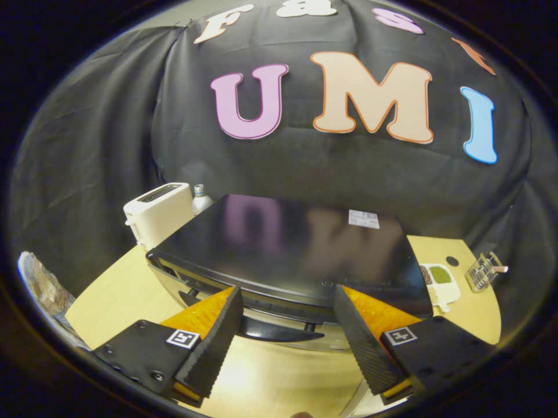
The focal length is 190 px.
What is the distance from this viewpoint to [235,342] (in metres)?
0.232

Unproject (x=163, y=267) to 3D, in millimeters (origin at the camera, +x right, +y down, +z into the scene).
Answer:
(-137, 77, 185)

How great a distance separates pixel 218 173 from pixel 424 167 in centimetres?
67.0

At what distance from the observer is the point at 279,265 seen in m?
0.176

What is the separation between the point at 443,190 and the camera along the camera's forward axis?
0.412 meters

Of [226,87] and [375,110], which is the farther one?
[226,87]

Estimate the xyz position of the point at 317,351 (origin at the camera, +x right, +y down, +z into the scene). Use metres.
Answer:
(0.055, 0.254, 0.210)

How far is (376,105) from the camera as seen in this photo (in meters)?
0.378

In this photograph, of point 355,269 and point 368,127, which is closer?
point 355,269

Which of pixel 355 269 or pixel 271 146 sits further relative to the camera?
pixel 271 146

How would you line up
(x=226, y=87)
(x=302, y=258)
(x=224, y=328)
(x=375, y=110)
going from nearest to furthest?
1. (x=224, y=328)
2. (x=302, y=258)
3. (x=375, y=110)
4. (x=226, y=87)

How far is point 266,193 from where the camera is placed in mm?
634

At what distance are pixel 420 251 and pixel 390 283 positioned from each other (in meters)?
0.395

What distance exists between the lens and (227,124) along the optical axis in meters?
0.554

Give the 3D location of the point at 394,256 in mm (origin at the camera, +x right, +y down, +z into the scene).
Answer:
(127, 60, 175)

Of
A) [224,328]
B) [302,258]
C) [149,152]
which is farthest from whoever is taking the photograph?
[149,152]

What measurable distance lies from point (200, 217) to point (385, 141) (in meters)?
0.480

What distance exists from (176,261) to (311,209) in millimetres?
195

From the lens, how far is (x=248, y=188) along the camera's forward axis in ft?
2.124

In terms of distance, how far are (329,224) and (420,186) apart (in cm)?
41.1

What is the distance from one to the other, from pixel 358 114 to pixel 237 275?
19.61 inches

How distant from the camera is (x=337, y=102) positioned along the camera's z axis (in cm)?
41.2

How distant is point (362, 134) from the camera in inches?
17.20
